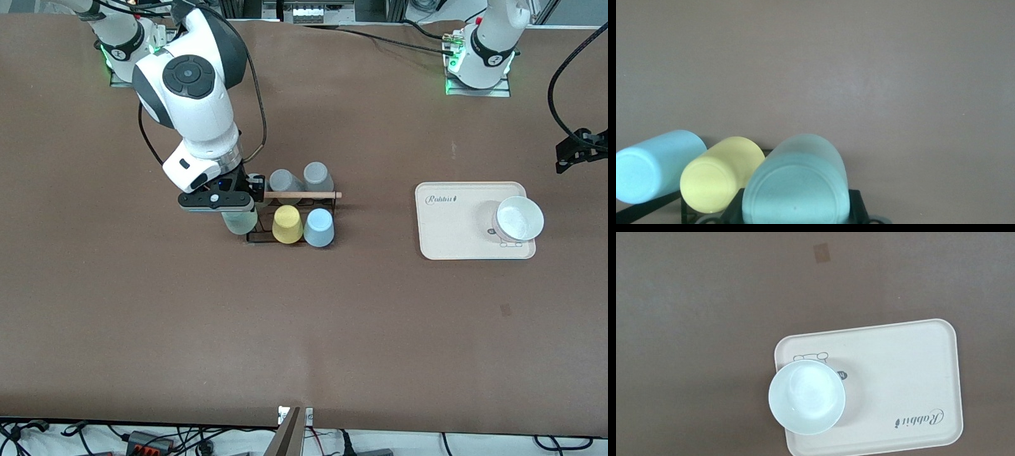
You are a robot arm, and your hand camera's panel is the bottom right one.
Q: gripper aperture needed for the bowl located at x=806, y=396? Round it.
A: about 12 cm
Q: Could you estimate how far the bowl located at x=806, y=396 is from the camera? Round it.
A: about 54 cm
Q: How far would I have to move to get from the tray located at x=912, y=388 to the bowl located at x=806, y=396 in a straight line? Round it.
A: about 18 cm
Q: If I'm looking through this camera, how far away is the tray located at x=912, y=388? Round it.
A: about 55 cm
